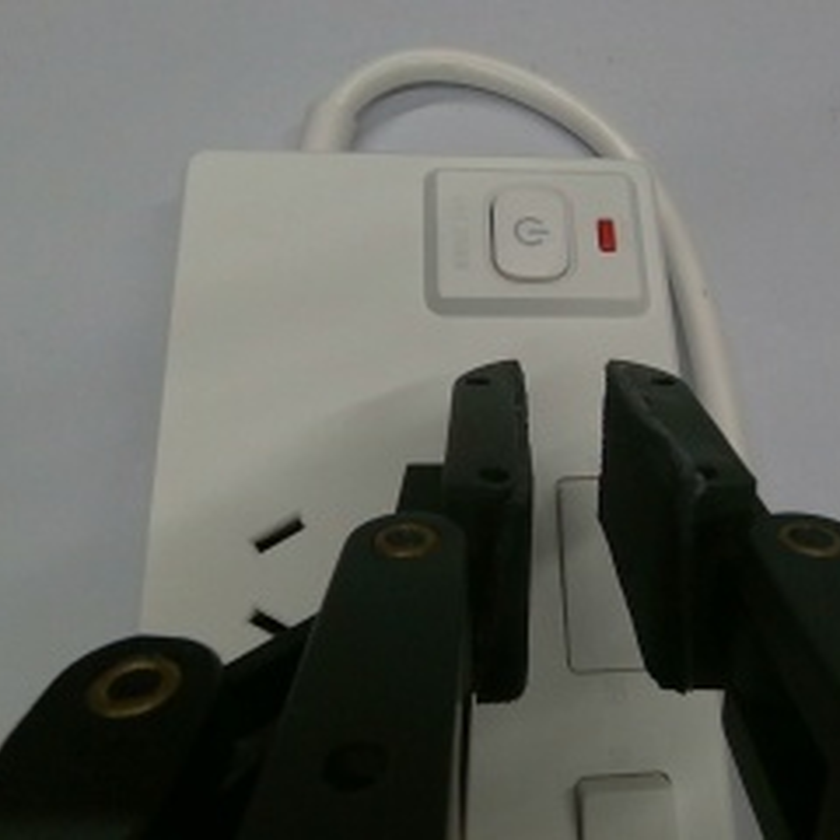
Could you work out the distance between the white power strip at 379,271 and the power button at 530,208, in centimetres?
2.9cm
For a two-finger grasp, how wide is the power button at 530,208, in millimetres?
13mm
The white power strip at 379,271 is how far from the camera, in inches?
5.1in
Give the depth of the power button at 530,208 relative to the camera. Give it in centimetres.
13.4cm
